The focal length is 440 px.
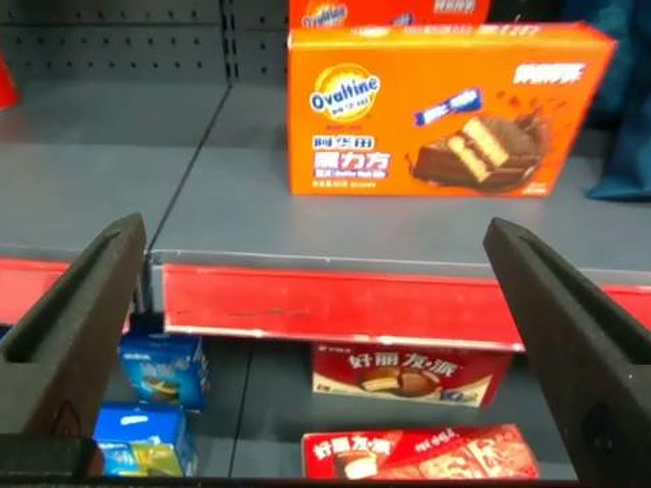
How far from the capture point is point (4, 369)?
0.069m

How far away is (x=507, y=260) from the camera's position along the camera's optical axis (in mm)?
116

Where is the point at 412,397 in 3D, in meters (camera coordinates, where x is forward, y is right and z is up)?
(0.662, 0.126, -0.225)

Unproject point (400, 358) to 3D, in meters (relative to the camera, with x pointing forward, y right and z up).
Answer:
(0.619, 0.101, -0.157)

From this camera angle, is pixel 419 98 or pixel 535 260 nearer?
pixel 535 260

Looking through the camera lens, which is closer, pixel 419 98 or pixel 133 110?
pixel 419 98

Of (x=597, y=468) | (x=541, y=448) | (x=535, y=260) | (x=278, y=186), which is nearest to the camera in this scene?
(x=597, y=468)

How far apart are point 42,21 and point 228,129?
27.4cm

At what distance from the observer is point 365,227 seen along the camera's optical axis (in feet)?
0.950

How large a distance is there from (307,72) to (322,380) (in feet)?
1.609

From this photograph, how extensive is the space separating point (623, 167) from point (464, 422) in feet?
1.459

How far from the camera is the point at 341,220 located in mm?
294

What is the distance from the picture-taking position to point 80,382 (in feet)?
0.259

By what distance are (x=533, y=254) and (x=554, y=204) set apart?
236 millimetres

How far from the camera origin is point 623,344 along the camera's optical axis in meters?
0.087

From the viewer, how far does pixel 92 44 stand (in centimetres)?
48.3

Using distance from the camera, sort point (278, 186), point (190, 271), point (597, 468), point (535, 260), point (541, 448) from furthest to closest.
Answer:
point (541, 448), point (278, 186), point (190, 271), point (535, 260), point (597, 468)

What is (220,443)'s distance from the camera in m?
0.599

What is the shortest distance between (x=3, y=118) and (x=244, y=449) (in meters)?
0.492

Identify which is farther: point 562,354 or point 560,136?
point 560,136

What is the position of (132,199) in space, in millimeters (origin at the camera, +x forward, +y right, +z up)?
(308, -139, 32)

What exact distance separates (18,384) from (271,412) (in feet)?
2.001

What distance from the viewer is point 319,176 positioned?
308mm
